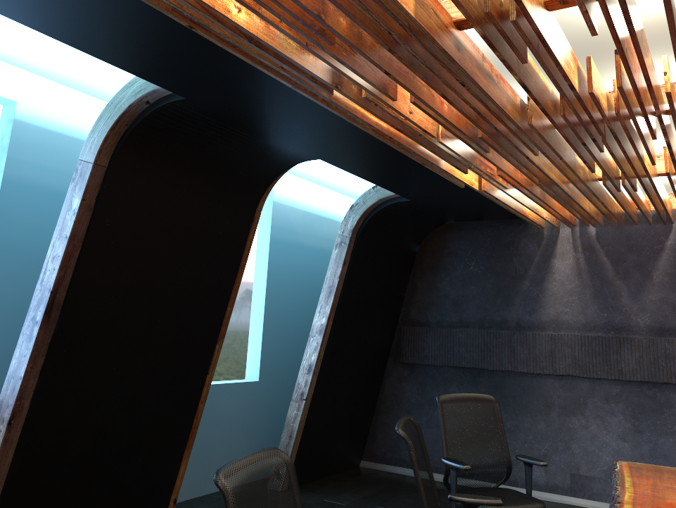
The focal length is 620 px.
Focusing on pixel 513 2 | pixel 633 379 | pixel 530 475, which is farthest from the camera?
pixel 633 379

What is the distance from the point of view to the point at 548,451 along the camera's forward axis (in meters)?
7.08

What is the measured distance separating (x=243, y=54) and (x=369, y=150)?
6.67 feet

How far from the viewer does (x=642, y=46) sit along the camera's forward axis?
266 centimetres

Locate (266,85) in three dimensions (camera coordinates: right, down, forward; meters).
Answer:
(-0.42, -0.98, 3.53)

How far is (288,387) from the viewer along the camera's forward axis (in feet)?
25.6

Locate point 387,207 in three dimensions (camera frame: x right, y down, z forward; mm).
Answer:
(543, -511, 6791)

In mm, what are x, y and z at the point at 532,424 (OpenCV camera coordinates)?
(2174, 1875, 7190)

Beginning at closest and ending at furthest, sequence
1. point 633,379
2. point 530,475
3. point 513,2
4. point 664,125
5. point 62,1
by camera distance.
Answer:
1. point 513,2
2. point 62,1
3. point 664,125
4. point 530,475
5. point 633,379

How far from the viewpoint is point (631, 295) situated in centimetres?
677

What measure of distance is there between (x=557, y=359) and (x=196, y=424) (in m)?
3.98

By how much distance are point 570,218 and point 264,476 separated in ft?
17.6

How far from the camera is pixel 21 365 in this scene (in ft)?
13.4

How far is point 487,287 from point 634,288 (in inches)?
64.5

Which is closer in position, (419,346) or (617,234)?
(617,234)

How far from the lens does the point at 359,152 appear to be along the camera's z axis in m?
4.84

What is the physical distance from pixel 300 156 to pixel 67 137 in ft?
6.56

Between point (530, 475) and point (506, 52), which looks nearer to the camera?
point (506, 52)

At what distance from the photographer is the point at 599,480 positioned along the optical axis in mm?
6780

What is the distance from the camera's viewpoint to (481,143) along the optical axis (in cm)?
410

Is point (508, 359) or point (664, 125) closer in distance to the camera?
point (664, 125)

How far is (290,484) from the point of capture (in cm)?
253

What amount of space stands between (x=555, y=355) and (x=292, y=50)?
17.8ft
